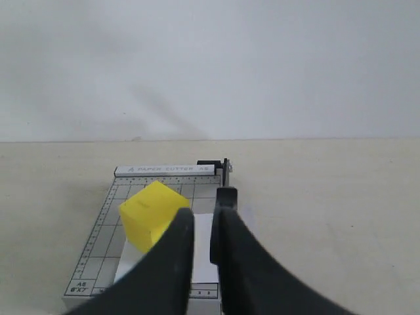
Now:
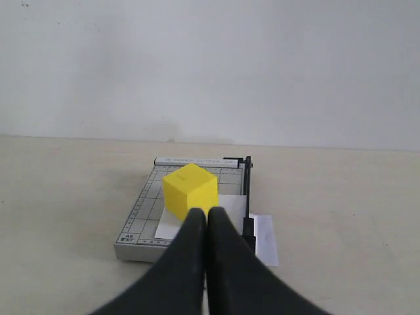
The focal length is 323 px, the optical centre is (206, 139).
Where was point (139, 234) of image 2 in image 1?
[94, 280]
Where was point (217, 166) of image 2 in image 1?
[190, 174]
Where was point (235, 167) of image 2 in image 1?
[212, 174]
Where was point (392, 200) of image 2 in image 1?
[394, 203]
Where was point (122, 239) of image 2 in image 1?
[72, 289]
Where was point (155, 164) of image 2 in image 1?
[116, 176]
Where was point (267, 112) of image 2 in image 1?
[246, 102]
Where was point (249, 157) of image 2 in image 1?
[227, 160]
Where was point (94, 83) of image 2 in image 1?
[36, 76]
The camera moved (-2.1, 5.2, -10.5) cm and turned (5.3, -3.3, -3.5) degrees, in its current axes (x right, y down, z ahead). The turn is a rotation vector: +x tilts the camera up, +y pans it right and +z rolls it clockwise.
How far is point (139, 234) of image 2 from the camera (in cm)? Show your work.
Same point in image 1: (94, 280)
Lens distortion: small
Corrected for the turn = (94, 280) rotated by (-5.3, 3.3, 3.5) degrees = (100, 307)
Disparity in y = 307 - 234 = 73 px
Pixels from centre = 307 - 139 = 168 px
Depth = (focal length × move down - pixels from centre × move ahead) / disparity = (323 × 5.2 - 168 × (-10.5)) / 73 = (1679.6 - (-1764)) / 73 = 3443.6 / 73 = 47.2 cm
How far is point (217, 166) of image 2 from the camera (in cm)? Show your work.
Same point in image 1: (190, 174)
Lens distortion: small
Corrected for the turn = (190, 174) rotated by (-5.3, 3.3, 3.5) degrees = (205, 204)
Disparity in y = 204 - 166 = 38 px
Pixels from centre = 204 - 139 = 65 px
Depth = (focal length × move down - pixels from centre × move ahead) / disparity = (323 × 5.2 - 65 × (-10.5)) / 38 = (1679.6 - (-682.5)) / 38 = 2362.1 / 38 = 62.2 cm
